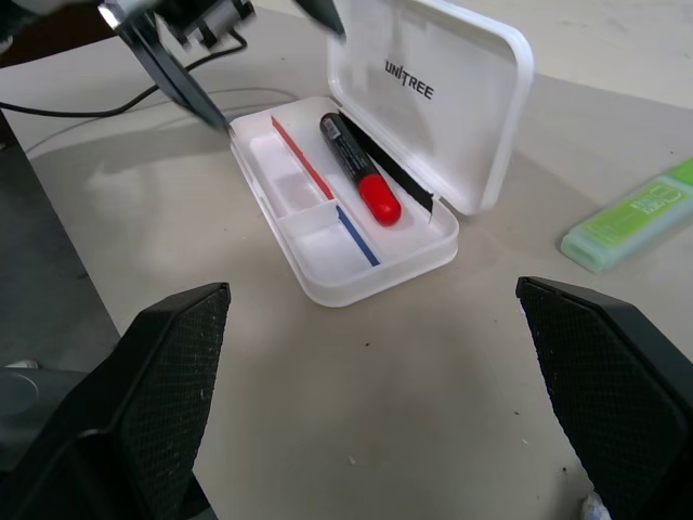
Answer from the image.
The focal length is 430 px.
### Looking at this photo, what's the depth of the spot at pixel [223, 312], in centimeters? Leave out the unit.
10.0

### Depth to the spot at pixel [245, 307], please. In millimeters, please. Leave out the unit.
222

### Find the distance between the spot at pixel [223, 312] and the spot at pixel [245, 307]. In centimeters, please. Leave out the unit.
12.5

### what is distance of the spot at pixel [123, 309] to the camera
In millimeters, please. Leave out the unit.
229

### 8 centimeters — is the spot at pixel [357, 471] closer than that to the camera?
no

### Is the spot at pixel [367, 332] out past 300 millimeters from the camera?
no

